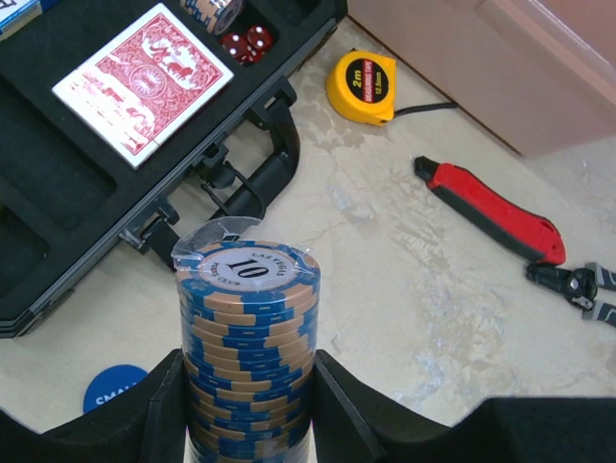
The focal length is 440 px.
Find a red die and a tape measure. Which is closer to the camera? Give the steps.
Red die: pixel (260, 39), depth ~ 30.4 cm
Tape measure: pixel (361, 81), depth ~ 35.6 cm
Comparison: 30.4 < 35.6
Closer: red die
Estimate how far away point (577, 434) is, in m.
0.032
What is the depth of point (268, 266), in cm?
12.1
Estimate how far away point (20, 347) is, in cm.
27.7
